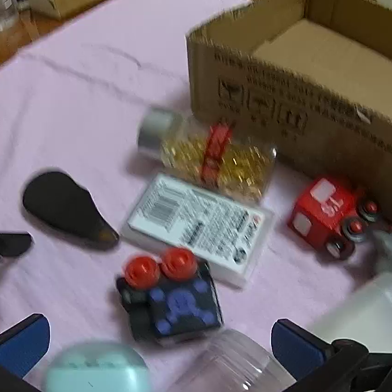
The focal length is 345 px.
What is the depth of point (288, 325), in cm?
12.0
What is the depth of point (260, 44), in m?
0.29
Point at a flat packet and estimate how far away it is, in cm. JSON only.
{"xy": [200, 227], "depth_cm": 21.3}
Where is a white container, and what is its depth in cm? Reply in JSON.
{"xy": [367, 316], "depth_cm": 15.1}
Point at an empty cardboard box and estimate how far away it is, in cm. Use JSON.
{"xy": [358, 107], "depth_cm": 16.4}
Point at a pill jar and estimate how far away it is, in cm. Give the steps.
Position in the image: (210, 153)
Edges: (140, 126), (270, 175)
Apparent size = √((270 - 140)² + (175 - 126)²) = 139 px
Actual size ≈ 9.0 cm
Depth = focal length × actual size / apparent size = 345 × 9.0 / 139 = 22.3 cm
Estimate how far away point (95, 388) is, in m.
0.16
